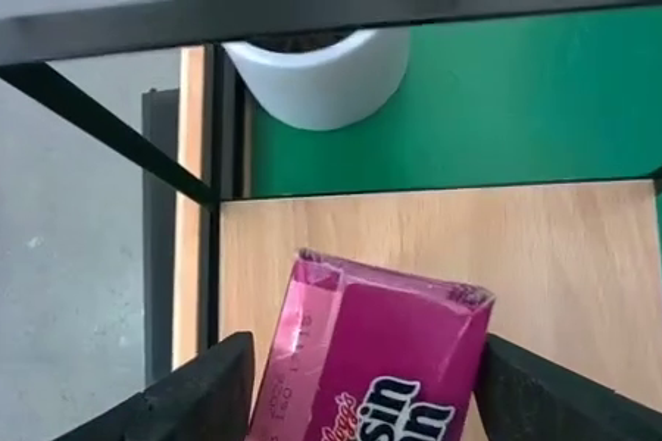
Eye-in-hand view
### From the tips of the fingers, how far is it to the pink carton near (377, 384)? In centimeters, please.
1.9 cm away.

